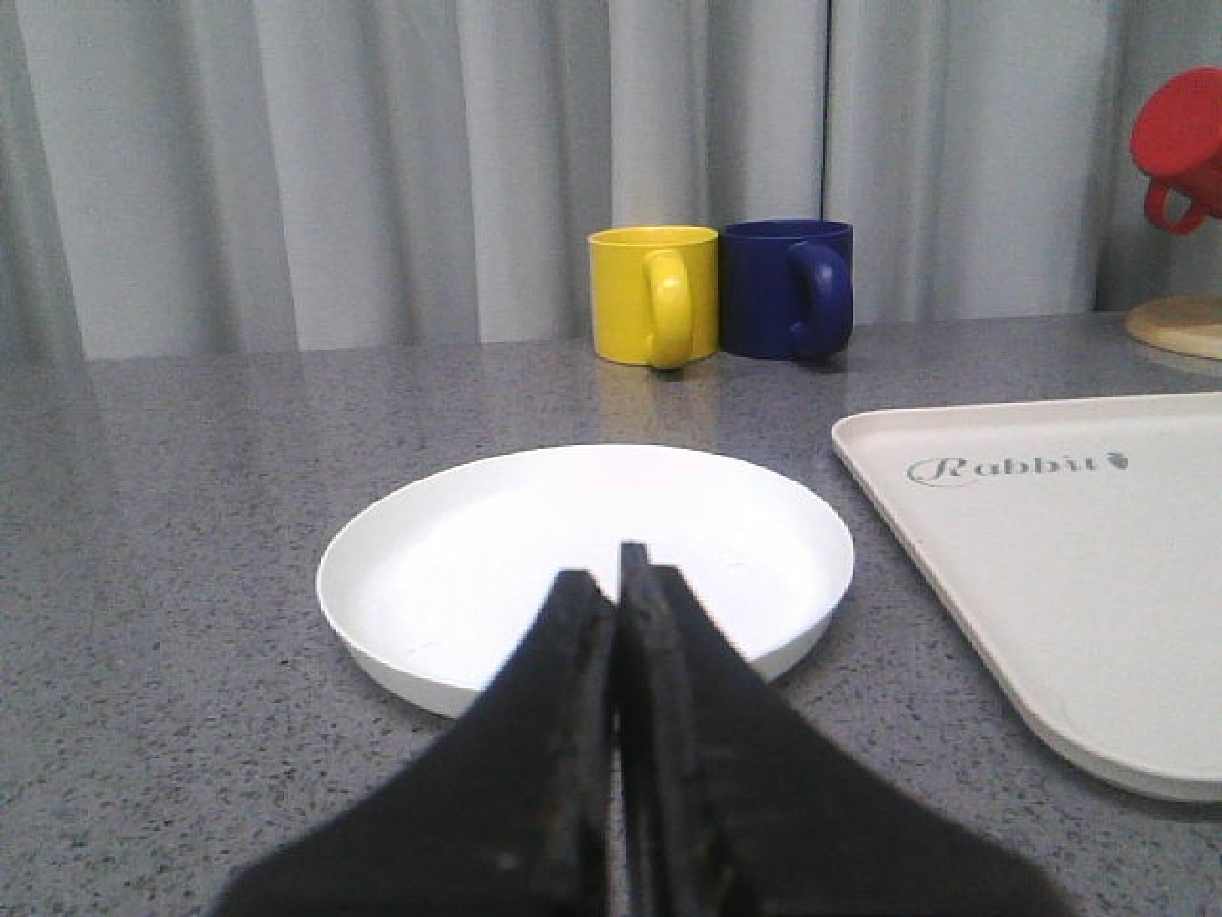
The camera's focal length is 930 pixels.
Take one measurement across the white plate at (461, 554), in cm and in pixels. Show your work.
Actual size: about 17.8 cm
Edges: (320, 603), (851, 542)
Apparent size = sqrt((851 - 320)^2 + (603 - 542)^2) = 534 px
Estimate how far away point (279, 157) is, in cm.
66.1
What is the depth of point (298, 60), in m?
0.641
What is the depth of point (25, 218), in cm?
68.9
